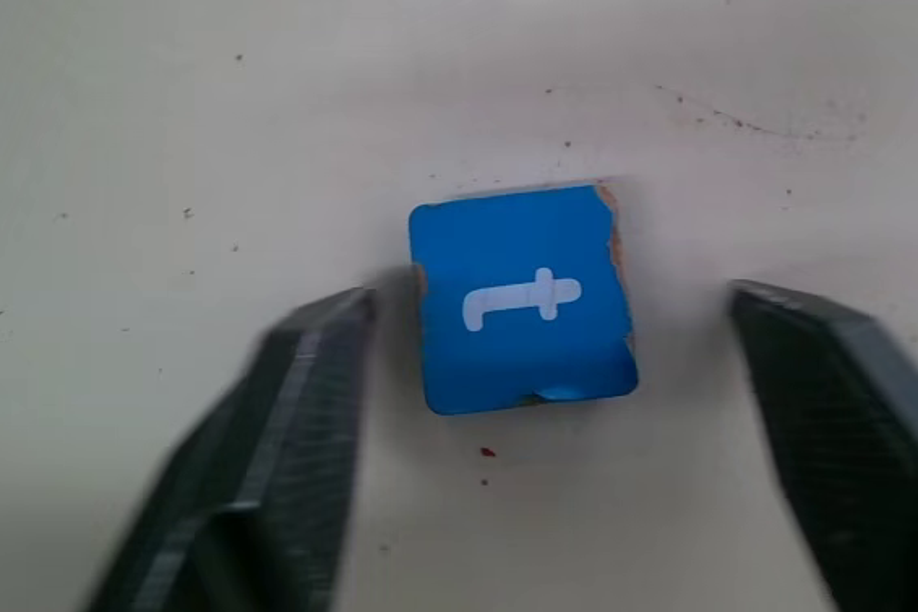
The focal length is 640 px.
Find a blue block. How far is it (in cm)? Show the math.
Pixel: (526, 322)
Edges: (510, 195), (533, 402)
Span in pixels = √((533 - 510)² + (402 - 195)²) = 208 px
Physical span ≈ 3.2 cm
Distance = focal length · physical span / span in pixels = 640 · 3.2 / 208 = 9.8 cm
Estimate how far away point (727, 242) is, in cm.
11.0
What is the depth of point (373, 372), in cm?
10.7
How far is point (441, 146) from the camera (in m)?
0.11
